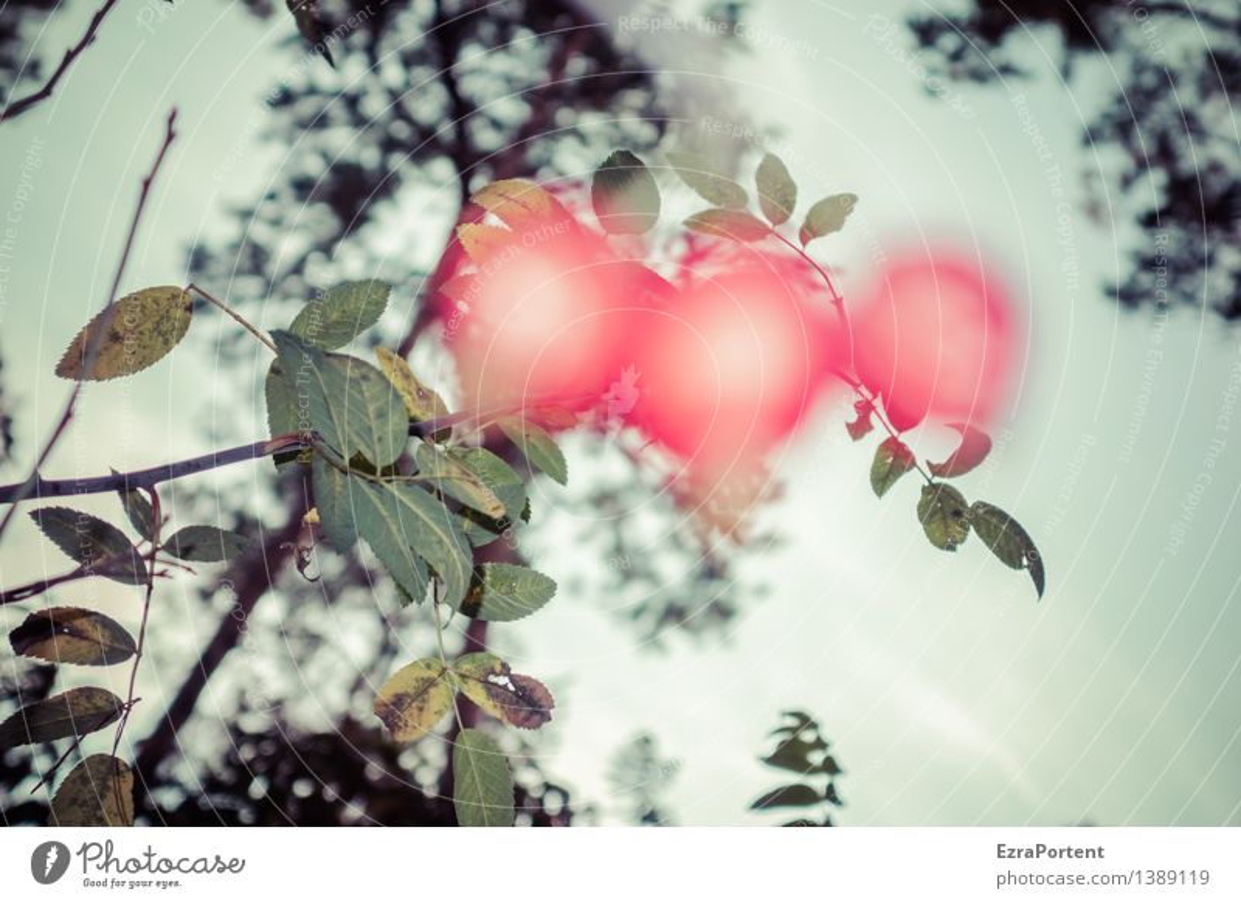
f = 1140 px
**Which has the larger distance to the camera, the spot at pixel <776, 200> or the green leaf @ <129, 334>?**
The spot at pixel <776, 200>.

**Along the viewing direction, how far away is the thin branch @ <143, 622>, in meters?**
0.260 m.

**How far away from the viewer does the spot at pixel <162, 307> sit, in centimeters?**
26.2 cm.

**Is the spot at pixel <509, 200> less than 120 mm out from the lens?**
No.

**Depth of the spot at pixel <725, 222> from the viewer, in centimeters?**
29.3 cm.

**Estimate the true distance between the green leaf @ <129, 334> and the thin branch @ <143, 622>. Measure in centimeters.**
6.6 cm.

